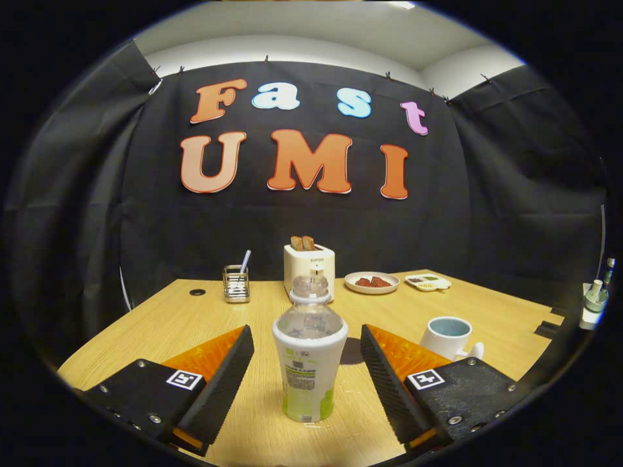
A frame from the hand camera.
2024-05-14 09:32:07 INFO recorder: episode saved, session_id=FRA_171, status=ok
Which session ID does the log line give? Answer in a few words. FRA_171
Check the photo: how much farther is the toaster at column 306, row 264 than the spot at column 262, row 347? 8in
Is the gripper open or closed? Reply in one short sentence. The gripper is open.
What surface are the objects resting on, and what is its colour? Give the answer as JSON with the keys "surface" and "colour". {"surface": "wooden table", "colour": "light brown"}
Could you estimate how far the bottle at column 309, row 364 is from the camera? 5in
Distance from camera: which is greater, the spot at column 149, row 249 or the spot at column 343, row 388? the spot at column 149, row 249
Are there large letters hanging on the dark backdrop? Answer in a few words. Yes, there are.
